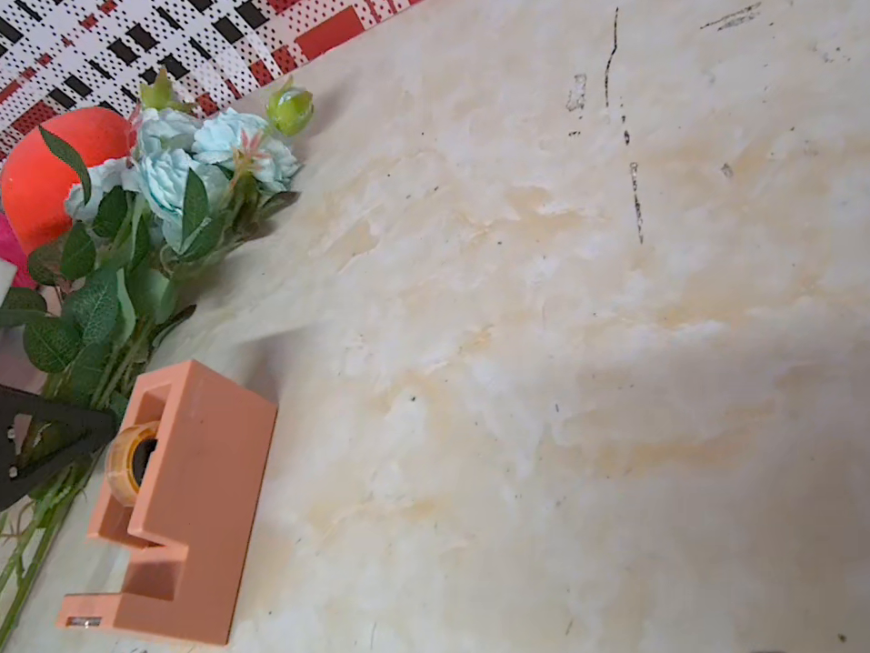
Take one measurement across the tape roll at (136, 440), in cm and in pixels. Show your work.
True span ≈ 3.3 cm
Opposite edges: (115, 495), (141, 424)
Apparent span = √((141 − 115)² + (495 − 424)²) = 76 px
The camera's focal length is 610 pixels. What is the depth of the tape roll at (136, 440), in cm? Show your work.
Distance from the camera = focal length × true span / apparent span = 610 × 3.3 / 76 = 26.5 cm
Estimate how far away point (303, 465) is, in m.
0.305
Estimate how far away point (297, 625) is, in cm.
26.5
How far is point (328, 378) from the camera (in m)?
0.323
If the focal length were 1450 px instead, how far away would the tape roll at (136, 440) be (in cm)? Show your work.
Distance from the camera = focal length × true span / apparent span = 1450 × 3.3 / 76 = 63.0 cm
